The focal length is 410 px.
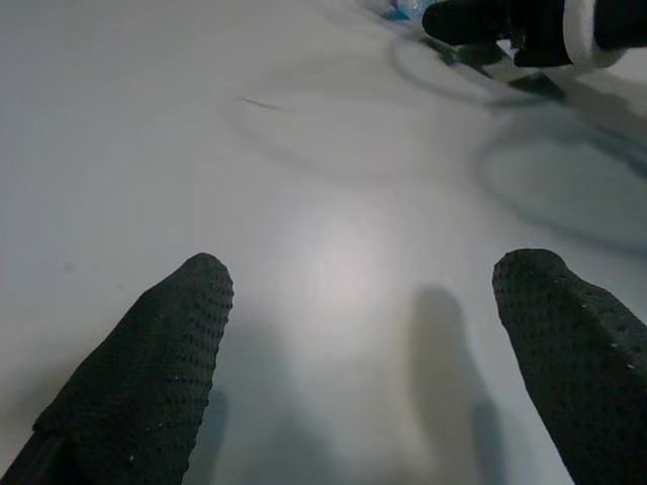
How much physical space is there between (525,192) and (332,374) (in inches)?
4.32

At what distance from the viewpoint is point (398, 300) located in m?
0.129

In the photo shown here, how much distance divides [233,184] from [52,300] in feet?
0.238

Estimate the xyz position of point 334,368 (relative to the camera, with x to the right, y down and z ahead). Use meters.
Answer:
(0.002, 0.034, 0.114)

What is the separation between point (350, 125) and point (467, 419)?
0.445 ft

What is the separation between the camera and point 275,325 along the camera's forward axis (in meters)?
0.122

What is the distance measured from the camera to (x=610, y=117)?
20.4 cm

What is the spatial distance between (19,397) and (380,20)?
0.911 feet

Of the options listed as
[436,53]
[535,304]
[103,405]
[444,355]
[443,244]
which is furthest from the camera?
[436,53]

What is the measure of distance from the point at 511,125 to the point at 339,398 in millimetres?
157

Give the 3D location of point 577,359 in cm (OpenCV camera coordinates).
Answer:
(4.2, 1.9, 6.8)

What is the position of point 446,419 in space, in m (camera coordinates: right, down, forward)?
(0.031, 0.045, 0.105)

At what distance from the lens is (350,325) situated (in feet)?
0.402

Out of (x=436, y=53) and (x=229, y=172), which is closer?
(x=229, y=172)

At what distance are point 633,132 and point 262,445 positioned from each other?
21.6cm

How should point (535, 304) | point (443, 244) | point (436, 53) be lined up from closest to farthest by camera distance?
point (535, 304) < point (443, 244) < point (436, 53)

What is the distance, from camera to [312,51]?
0.244m

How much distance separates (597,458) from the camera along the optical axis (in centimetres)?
6.3

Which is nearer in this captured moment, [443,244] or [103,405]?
[103,405]

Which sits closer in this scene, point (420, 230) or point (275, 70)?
point (420, 230)

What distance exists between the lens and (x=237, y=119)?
194 millimetres

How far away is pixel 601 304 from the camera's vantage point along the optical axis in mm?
68

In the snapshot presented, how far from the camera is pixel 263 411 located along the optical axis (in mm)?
106
